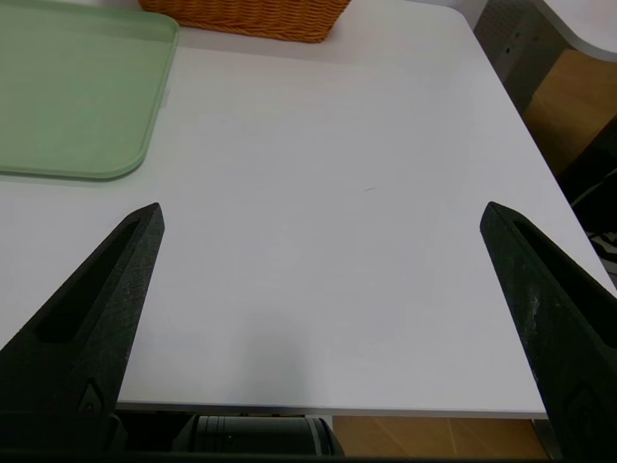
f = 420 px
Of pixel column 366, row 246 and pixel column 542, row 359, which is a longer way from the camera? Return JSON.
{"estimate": "pixel column 366, row 246"}

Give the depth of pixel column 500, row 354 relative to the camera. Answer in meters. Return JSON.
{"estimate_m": 0.298}

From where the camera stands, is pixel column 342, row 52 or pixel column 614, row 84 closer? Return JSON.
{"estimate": "pixel column 342, row 52"}

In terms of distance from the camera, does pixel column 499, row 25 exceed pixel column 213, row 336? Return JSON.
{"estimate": true}

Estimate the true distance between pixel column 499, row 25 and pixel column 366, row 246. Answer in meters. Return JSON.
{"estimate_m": 0.900}

